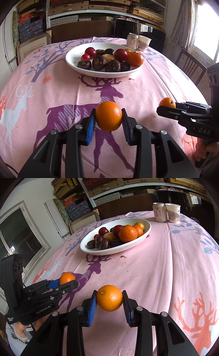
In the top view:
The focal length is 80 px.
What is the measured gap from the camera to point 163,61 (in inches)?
13.54

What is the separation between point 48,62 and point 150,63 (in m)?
0.421

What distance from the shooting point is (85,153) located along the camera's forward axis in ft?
0.314

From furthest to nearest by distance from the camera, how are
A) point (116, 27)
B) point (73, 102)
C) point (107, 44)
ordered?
point (116, 27)
point (107, 44)
point (73, 102)

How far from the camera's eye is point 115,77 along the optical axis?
0.194m

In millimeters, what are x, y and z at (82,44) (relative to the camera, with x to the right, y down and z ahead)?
(-152, -252, 409)

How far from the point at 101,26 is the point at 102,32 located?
0.074 metres

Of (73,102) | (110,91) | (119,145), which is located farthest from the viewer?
(110,91)

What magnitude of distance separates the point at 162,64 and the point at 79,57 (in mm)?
352

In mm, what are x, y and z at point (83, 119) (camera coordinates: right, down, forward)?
(-32, 37, 93)

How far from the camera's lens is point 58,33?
0.783 meters

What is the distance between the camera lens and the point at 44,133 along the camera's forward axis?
101 millimetres

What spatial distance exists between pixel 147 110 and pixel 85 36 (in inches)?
44.94

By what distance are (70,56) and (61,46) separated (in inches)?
9.85

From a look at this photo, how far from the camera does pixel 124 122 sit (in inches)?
3.76

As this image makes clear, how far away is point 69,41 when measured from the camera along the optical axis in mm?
442

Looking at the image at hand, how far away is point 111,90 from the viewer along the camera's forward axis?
0.191 metres

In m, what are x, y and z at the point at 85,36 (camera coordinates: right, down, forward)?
(-0.322, -0.694, 0.933)

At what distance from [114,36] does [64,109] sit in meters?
1.120

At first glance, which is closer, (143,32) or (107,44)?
(107,44)

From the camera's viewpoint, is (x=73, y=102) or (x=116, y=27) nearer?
(x=73, y=102)

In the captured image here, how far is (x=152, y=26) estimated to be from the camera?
3.173ft

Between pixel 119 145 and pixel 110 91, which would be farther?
pixel 110 91
